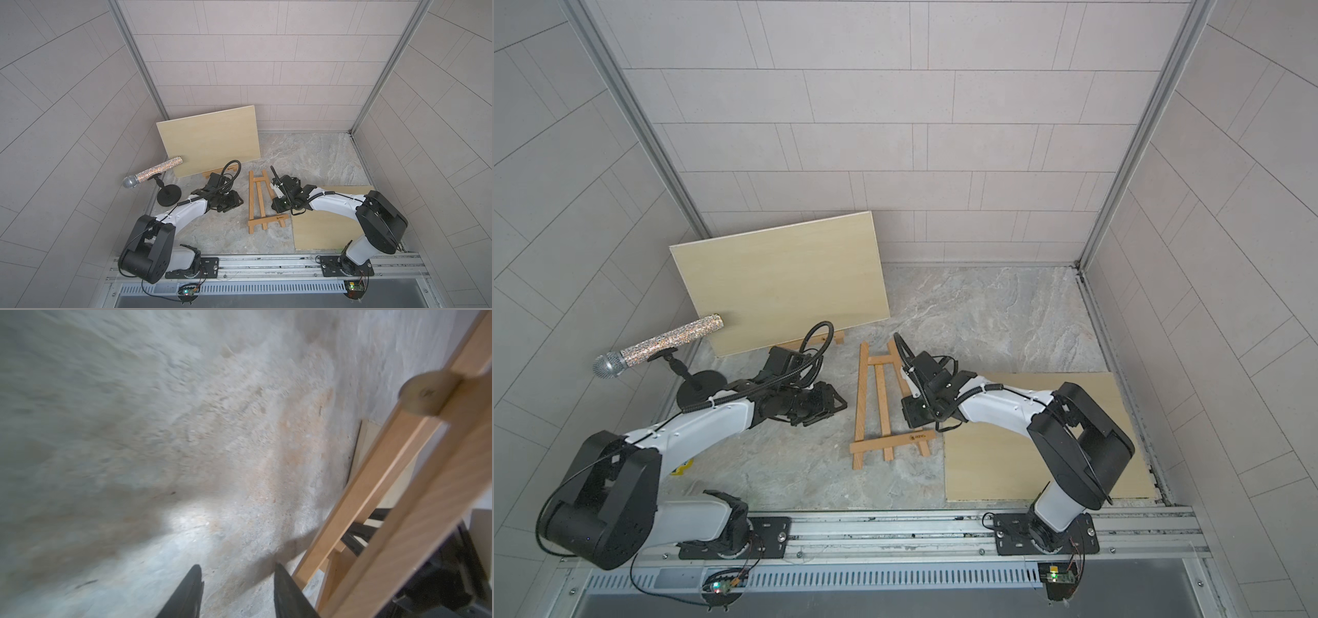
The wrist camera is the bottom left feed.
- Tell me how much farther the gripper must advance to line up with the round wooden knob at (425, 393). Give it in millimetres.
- 22 millimetres or so.
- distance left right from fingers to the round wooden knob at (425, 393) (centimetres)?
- 8.4 centimetres to the right, approximately.
